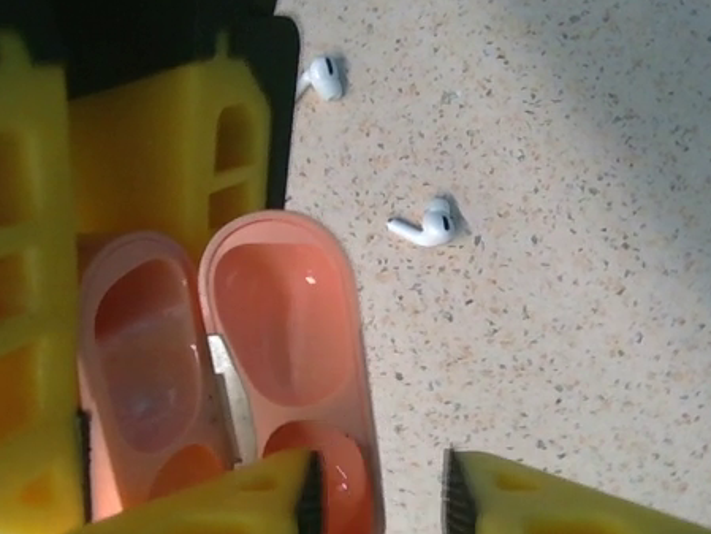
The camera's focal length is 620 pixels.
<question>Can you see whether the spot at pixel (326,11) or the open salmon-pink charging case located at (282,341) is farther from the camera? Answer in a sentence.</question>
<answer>Seen from the camera, of the spot at pixel (326,11) and the open salmon-pink charging case located at (282,341) the further one is the spot at pixel (326,11).</answer>
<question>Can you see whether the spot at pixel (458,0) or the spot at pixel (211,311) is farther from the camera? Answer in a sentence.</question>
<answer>Seen from the camera, of the spot at pixel (458,0) and the spot at pixel (211,311) the further one is the spot at pixel (458,0).</answer>
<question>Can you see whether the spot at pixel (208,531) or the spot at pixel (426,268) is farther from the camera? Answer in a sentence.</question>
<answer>Seen from the camera, of the spot at pixel (208,531) and the spot at pixel (426,268) the further one is the spot at pixel (426,268).</answer>
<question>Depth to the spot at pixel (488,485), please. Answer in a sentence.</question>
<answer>The depth at the spot at pixel (488,485) is 77 mm.</answer>
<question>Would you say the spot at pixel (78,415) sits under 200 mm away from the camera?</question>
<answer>yes</answer>
